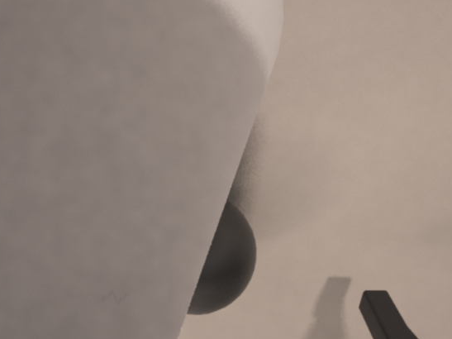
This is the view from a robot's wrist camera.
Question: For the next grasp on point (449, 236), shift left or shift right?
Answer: From what I can see, right.

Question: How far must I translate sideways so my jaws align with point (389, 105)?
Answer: Best guess: 51 millimetres to the right.

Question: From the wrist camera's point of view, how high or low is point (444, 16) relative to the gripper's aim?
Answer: Point (444, 16) is 79 millimetres up.

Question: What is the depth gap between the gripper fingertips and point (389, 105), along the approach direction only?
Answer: Something like 14 millimetres.

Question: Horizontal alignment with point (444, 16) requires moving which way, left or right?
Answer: It's right for point (444, 16).

